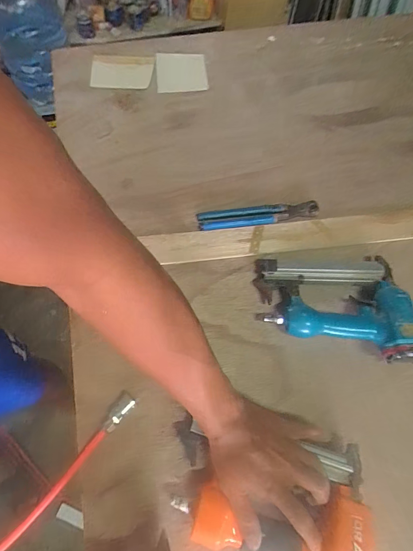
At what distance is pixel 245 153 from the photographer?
637 millimetres

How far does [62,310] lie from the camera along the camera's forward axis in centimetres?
127.5

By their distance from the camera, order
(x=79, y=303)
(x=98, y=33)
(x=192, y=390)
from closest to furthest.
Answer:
1. (x=79, y=303)
2. (x=192, y=390)
3. (x=98, y=33)

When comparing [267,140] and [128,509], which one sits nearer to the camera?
[128,509]

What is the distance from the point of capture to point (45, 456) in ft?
3.387

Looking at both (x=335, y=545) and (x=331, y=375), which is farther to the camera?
(x=331, y=375)

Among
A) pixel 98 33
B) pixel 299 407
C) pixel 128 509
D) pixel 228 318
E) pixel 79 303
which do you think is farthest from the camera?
pixel 98 33

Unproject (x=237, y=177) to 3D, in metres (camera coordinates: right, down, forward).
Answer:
(0.062, -0.195, 0.615)

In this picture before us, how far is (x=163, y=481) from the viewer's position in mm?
389

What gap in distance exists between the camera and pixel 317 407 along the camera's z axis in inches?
17.13

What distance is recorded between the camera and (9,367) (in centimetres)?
58.4

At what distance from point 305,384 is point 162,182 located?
1.434 feet

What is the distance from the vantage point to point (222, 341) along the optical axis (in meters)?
0.472

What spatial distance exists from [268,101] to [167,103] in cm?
22.9

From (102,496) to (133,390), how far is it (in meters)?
0.125

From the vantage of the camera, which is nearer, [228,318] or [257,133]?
[228,318]

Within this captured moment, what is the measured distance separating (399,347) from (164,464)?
35.2 centimetres

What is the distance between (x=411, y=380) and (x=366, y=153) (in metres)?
0.459

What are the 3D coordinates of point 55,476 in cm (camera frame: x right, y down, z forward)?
(-49.7, 66.1, 101.6)

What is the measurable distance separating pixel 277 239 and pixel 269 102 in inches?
13.78

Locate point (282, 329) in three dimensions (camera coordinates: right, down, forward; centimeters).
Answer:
(11.7, 8.3, 47.6)

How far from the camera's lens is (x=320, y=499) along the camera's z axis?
1.114 ft

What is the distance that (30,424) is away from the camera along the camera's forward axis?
105.9cm
